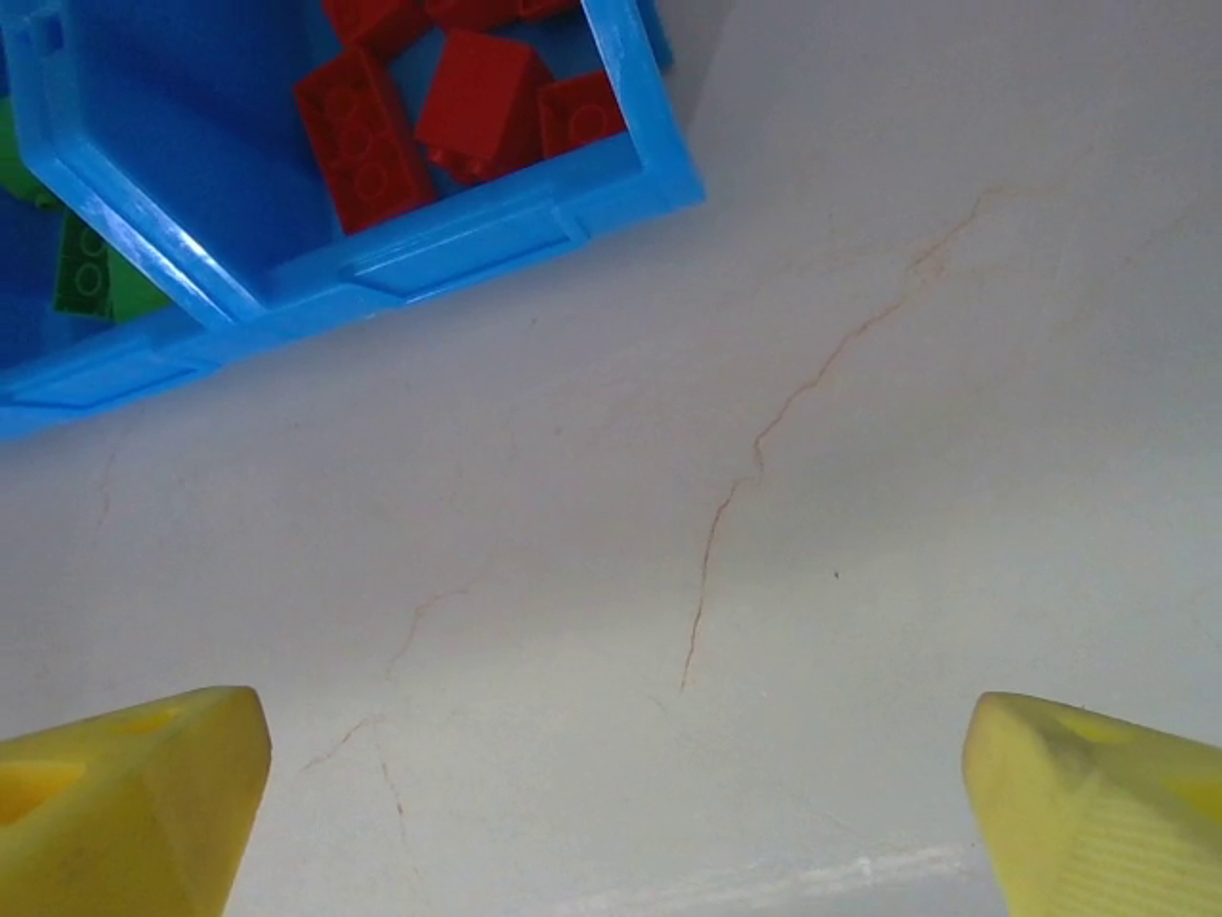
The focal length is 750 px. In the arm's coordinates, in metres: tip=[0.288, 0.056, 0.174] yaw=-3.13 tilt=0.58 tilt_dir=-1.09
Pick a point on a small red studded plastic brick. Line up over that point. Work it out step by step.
Small red studded plastic brick: pixel (350, 106)
Going straight down, the gripper lands at: (753, 583)
Error right in the image ≈ -0.141 m
Error up in the image ≈ 0.168 m
Image right, in the arm's axes = (cos(yaw), sin(yaw)) = (cos(-3.13), sin(-3.13)) = (-1.000, -0.012)
Image up, in the arm's axes = (-sin(yaw), cos(yaw)) = (0.012, -1.000)
Move = error right · image right + error up · image up = -0.141 · (-1.000, -0.012) + 0.168 · (0.012, -1.000) = (0.143, -0.166) m
Goal = tip + move = (0.288, 0.056) + (0.143, -0.166) = (0.431, -0.110) m
Distance to move = √(0.143² + (-0.166)²) = 0.219 m
Lined up to begin with (within 0.02 m)? 0.219 ≥ 0.02, so no
